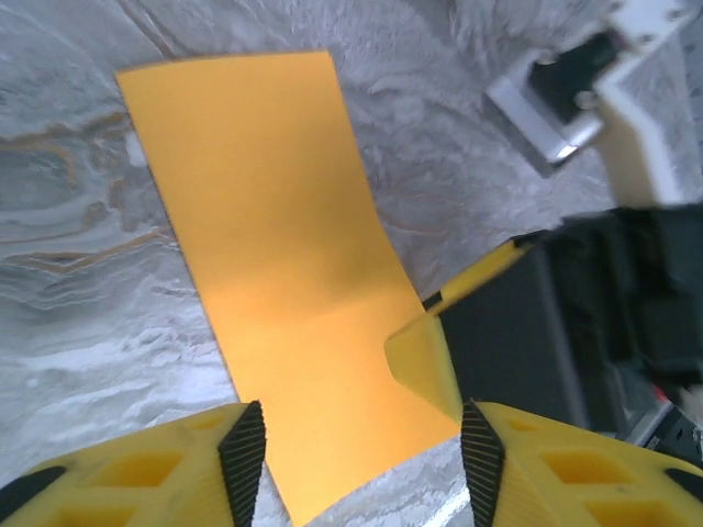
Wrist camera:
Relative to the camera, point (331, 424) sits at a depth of 0.196 m.
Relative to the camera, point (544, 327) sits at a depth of 0.123 m.
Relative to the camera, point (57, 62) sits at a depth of 0.142 m.
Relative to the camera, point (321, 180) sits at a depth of 0.199 m.
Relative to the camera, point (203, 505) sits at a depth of 0.060 m.
